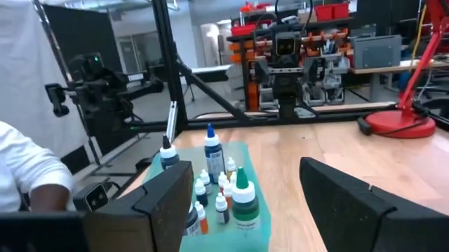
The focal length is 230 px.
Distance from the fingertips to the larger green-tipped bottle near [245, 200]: 165 millimetres.
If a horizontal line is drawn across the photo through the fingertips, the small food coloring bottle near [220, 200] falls below it.
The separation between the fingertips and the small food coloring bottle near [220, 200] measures 259 millimetres.
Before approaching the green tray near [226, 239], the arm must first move 9 millimetres to the left and 148 millimetres down.
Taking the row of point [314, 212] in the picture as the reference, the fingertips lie above it.
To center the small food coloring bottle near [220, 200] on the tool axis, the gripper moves 19 millimetres to the left and 174 millimetres down.
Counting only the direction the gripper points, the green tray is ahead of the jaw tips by 94 millimetres.
